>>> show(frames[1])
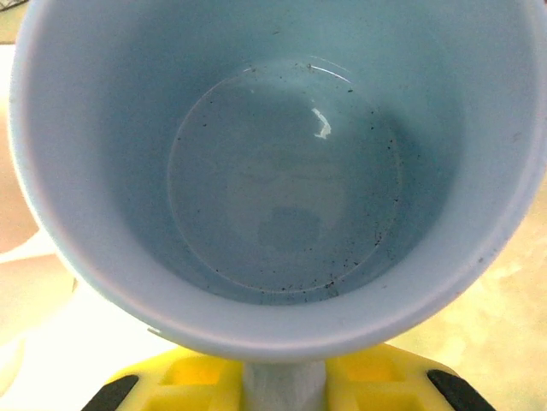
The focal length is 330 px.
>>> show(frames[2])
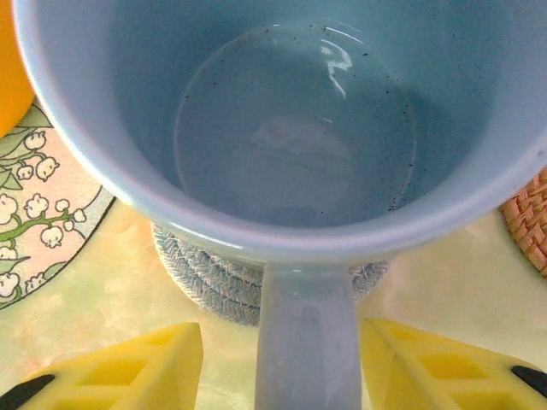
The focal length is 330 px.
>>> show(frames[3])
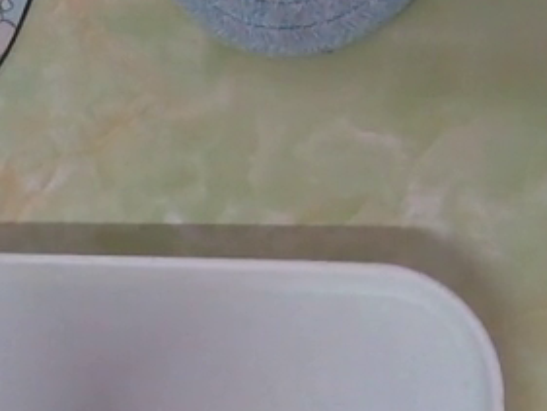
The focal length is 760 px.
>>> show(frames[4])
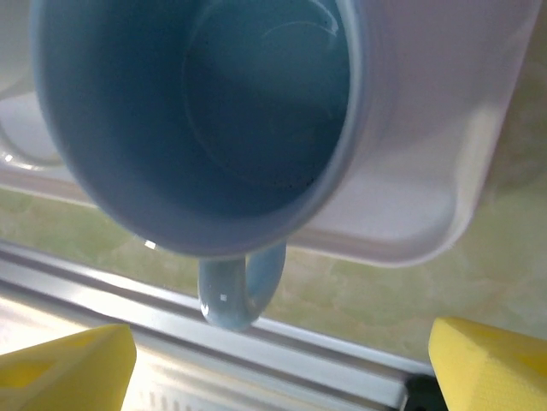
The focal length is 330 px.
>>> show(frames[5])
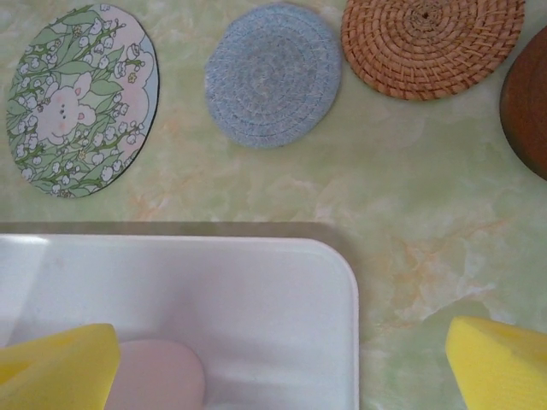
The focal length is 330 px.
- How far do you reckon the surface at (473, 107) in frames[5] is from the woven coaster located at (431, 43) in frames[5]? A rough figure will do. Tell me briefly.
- Around 5 cm.
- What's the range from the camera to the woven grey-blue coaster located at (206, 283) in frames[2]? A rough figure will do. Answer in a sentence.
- The woven grey-blue coaster located at (206, 283) in frames[2] sits about 13 cm away.
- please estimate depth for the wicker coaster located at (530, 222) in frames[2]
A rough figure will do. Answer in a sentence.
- It's 13 cm away.
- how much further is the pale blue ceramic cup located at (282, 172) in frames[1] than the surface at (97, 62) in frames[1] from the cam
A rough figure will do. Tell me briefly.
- Close to 6 cm.
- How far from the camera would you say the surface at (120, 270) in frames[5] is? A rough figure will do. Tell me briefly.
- Depth: 27 cm.
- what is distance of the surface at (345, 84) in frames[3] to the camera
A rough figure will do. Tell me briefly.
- 23 cm, roughly.
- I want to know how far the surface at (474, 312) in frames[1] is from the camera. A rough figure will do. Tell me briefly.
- Around 22 cm.
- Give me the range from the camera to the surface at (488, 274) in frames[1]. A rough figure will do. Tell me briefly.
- Maybe 22 cm.
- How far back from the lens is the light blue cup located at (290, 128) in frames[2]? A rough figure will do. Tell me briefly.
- Somewhere near 13 cm.
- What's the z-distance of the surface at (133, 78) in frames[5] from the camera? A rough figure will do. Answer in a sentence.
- I'd estimate 28 cm.
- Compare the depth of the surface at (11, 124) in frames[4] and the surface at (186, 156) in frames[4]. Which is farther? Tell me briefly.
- Farther: the surface at (11, 124) in frames[4]
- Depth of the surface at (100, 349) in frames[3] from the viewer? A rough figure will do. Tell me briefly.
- About 25 cm.
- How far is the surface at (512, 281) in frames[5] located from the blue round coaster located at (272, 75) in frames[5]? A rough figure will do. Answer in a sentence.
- I'd say 20 cm.
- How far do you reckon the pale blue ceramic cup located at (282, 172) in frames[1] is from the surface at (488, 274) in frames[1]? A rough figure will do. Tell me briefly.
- roughly 18 cm
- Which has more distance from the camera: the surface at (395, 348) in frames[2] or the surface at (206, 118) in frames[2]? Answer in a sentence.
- The surface at (206, 118) in frames[2] is more distant.
